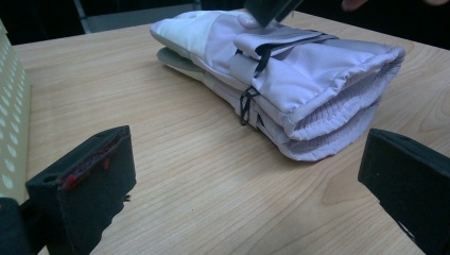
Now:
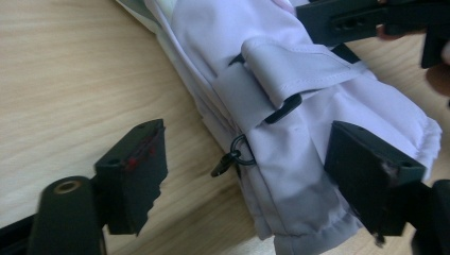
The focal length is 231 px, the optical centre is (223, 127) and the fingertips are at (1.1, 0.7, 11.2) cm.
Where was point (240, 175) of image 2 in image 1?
[261, 122]
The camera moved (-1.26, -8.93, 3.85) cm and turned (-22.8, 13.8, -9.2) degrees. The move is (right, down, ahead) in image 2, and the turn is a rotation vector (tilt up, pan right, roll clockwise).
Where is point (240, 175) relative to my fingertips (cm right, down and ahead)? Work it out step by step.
Same point in image 1: (261, 122)
Lens distortion: small
Corrected for the turn = (261, 122) rotated by (22.8, -13.8, 9.2) degrees = (214, 27)
Parallax in y = 27 - 175 = -148 px
Pixels from centre = 27 - 127 = -100 px
Depth = (focal length × move down - pixels from centre × move ahead) / parallax = (231 × (-8.93) - (-100) × 3.85) / (-148) = (-2062.83 - (-385)) / (-148) = -1677.83 / (-148) = 11.3 cm
Right of the camera = (x - centre x) × depth / focal length = (240 - 223) × 11.3 / 231 = 0.8 cm
Down from the camera = (y - centre y) × depth / focal length = (175 - 127) × 11.3 / 231 = 2.3 cm
Offset = (right, down, depth) - fingertips = (0.8, 2.3, 11.3) - (1.1, 0.7, 11.2) = (-0.3, 1.6, 0.1) cm
Between the fingers? maybe
